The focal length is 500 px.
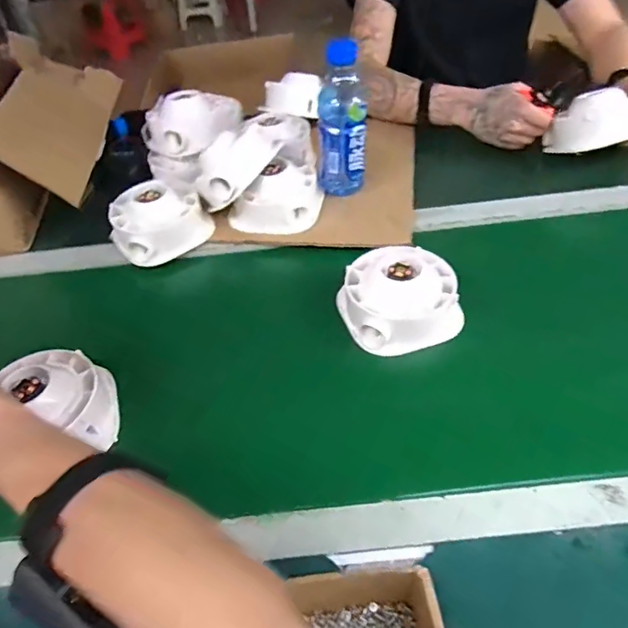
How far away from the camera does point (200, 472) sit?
79.3 cm

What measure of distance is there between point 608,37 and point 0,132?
1.04 metres

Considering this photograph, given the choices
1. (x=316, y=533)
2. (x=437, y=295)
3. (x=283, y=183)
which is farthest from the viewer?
(x=283, y=183)

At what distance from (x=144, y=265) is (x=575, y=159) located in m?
0.77

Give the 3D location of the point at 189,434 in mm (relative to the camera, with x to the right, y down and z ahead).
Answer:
(-198, 192, 791)

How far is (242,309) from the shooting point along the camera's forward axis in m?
0.80

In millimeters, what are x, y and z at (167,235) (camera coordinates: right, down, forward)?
(-208, -111, 711)

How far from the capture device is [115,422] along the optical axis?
544 mm

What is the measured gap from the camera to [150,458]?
778 millimetres

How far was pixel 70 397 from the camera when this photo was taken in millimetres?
508

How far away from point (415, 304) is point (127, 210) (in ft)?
1.37

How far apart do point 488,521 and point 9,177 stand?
719 mm

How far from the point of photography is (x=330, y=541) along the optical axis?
43.3 cm

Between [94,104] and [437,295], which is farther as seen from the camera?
[94,104]

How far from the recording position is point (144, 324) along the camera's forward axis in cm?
74.7

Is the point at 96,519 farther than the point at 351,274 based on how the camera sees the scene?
No

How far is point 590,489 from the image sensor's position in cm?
45.0

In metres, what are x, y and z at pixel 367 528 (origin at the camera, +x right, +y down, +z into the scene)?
(0.046, 0.188, 0.439)

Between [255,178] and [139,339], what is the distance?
0.962 ft

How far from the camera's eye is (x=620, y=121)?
75.3 centimetres

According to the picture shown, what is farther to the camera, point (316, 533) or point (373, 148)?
point (373, 148)

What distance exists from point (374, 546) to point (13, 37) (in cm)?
91.5

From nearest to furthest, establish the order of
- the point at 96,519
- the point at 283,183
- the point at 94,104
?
the point at 96,519
the point at 283,183
the point at 94,104
